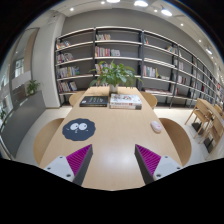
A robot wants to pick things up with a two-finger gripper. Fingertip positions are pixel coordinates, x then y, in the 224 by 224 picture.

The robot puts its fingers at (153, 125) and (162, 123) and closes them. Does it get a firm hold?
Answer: No

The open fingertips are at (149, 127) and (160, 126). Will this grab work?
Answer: Yes

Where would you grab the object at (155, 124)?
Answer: [[150, 130], [162, 129]]

